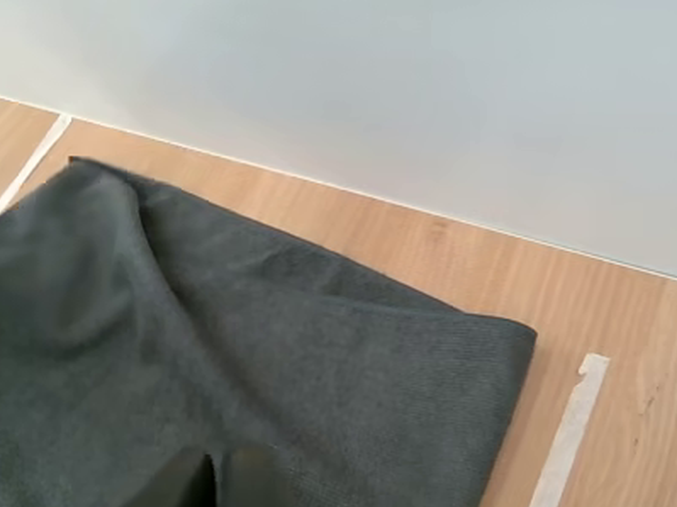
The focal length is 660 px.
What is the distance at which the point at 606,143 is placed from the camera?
309 millimetres

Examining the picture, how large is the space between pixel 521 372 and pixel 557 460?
0.05 meters

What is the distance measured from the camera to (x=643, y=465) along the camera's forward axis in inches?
12.63

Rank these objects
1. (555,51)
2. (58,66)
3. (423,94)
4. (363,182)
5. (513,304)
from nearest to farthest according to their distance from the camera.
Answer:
(555,51), (423,94), (513,304), (363,182), (58,66)

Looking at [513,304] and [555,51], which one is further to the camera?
[513,304]

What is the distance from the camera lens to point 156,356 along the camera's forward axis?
1.330 ft

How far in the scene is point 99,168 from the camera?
509mm

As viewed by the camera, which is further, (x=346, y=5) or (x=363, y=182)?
(x=363, y=182)

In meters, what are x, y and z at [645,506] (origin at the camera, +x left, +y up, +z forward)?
(-0.144, -0.119, 0.311)

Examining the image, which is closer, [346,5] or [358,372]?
[346,5]

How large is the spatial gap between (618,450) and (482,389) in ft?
0.23

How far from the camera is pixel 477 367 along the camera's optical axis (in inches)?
14.33

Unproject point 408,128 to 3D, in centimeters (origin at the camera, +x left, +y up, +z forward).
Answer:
(-3.7, 6.7, 36.6)

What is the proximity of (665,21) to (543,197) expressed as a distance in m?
0.13

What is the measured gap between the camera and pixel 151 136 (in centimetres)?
52.0

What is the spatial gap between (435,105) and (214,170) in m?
0.20

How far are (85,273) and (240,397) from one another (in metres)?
0.16

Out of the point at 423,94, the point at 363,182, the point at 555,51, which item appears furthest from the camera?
the point at 363,182

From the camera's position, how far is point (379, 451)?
0.35 metres

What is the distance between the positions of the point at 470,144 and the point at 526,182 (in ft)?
0.12

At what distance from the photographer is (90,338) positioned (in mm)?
422

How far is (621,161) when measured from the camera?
1.035 feet

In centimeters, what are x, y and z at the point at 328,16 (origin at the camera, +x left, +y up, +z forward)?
(0.5, 11.2, 32.0)
